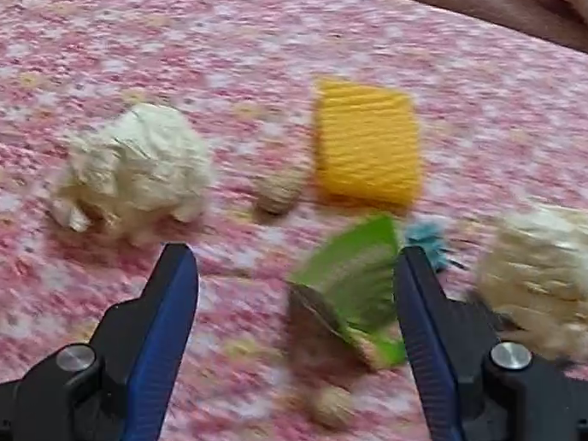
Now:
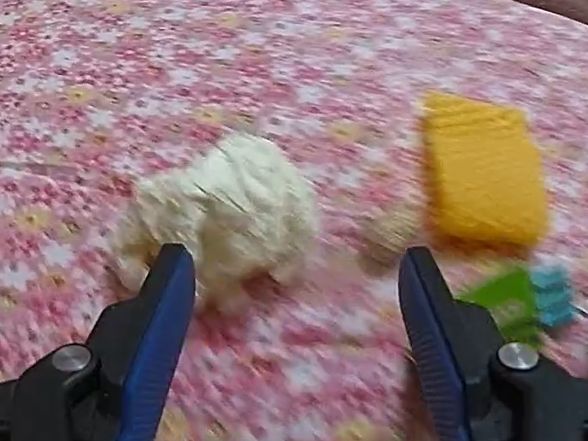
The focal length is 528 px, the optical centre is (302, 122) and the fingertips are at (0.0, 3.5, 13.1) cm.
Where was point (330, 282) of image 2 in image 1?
[226, 227]
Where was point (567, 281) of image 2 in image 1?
[440, 235]
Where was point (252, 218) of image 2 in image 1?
[155, 164]
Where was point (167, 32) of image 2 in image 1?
[103, 30]
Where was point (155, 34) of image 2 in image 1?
[94, 31]
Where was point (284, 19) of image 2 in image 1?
[203, 19]
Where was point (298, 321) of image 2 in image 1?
[197, 256]
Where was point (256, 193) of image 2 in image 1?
[159, 145]
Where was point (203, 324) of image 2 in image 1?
[120, 255]
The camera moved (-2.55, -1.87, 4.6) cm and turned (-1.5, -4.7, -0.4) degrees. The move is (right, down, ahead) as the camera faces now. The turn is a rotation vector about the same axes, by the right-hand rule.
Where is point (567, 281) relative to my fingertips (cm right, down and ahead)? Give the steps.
In image 1: (440, 235)
Lens distortion: too large to triangulate
Depth by eye ≈ 19.6 cm
Right of the camera ≈ 11.3 cm
Down from the camera ≈ 6.8 cm
From the fingertips = (right, down, depth) − fingertips = (11.3, 6.8, 19.6) − (0.0, 3.5, 13.1) = (11.3, 3.3, 6.5) cm
Between the fingers? no
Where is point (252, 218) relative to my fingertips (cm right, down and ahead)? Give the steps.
In image 1: (155, 164)
Lens distortion: small
With the camera's turn undone = (155, 164) rotated by (1.5, 4.7, 0.4) degrees = (201, 149)
Parallax in y = 149 − 218 = -69 px
Pixels from centre = 149 − 122 = 27 px
Depth = (focal length × move down − pixels from centre × move ahead) ÷ parallax = (528 × (-1.87) − 27 × 4.6) ÷ (-69) = (-987.36 − 124.2) ÷ (-69) = -1111.56 ÷ (-69) = 16.1 cm
Right of the camera = (x − centre x) × depth ÷ focal length = (252 − 302) × 16.1 ÷ 528 = -1.5 cm
Down from the camera = (y − centre y) × depth ÷ focal length = (218 − 122) × 16.1 ÷ 528 = 2.9 cm
From the fingertips = (right, down, depth) − fingertips = (-1.5, 2.9, 16.1) − (0.0, 3.5, 13.1) = (-1.5, -0.6, 3.0) cm
Between the fingers? no
